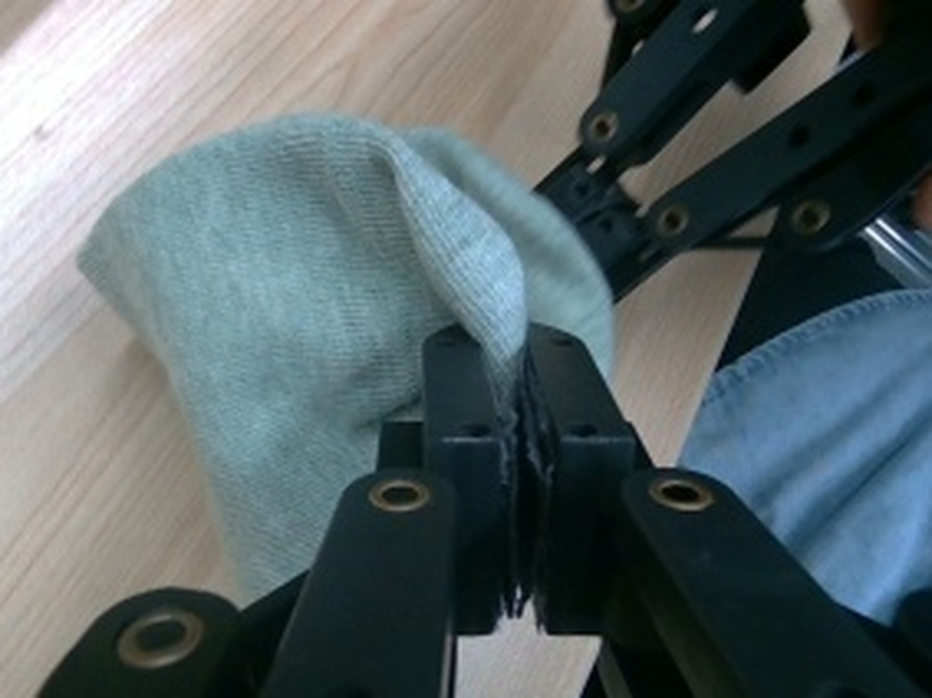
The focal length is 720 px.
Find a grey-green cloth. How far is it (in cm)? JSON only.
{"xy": [334, 235], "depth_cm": 10.2}
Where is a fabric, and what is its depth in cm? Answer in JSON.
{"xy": [917, 432], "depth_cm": 25.6}
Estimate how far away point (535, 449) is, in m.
0.087
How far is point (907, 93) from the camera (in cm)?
10.1
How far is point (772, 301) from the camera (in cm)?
27.2
